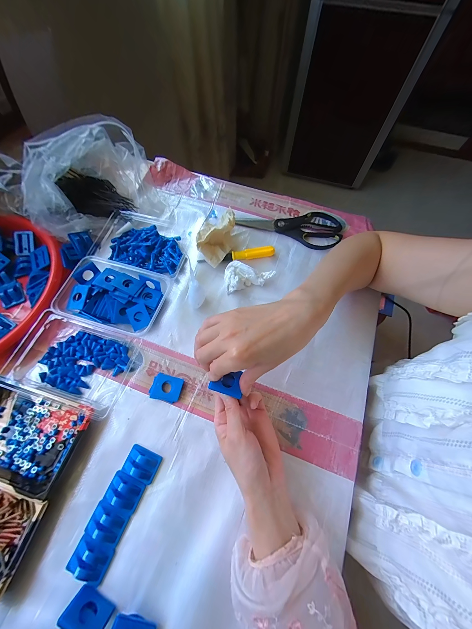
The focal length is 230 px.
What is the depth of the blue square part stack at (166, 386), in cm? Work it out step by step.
Endpoints: (151, 385), (180, 393)
Physical span ≈ 4.6 cm
Apparent span = √((180 - 151)² + (393 - 385)²) = 30 px
Depth = focal length × physical span / apparent span = 230 × 4.6 / 30 = 35.3 cm
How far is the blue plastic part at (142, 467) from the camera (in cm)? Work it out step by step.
Endpoints: (127, 456), (156, 472)
Physical span ≈ 4.4 cm
Apparent span = √((156 - 127)² + (472 - 456)²) = 33 px
Depth = focal length × physical span / apparent span = 230 × 4.4 / 33 = 30.7 cm
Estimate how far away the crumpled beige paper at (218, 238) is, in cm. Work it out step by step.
Endpoints: (231, 209), (214, 267)
Physical span ≈ 11.4 cm
Apparent span = √((231 - 214)² + (267 - 209)²) = 60 px
Depth = focal length × physical span / apparent span = 230 × 11.4 / 60 = 43.7 cm
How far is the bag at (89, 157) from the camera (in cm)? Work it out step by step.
Endpoints: (22, 201), (147, 161)
Physical span ≈ 25.3 cm
Apparent span = √((147 - 22)² + (201 - 161)²) = 131 px
Depth = focal length × physical span / apparent span = 230 × 25.3 / 131 = 44.4 cm
